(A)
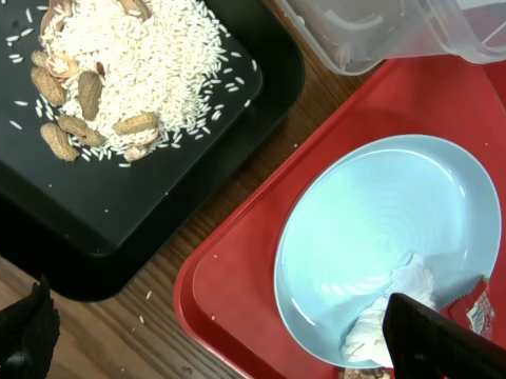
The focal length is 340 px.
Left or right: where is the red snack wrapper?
right
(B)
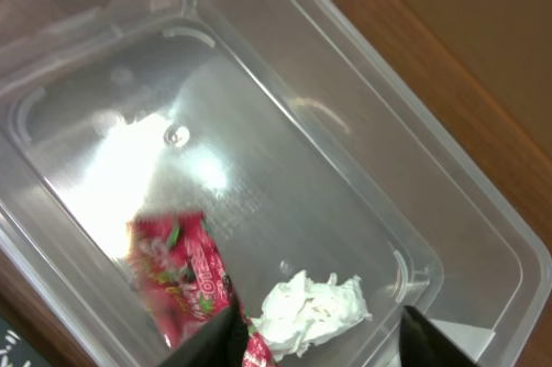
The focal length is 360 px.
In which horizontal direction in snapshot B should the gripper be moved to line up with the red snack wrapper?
left
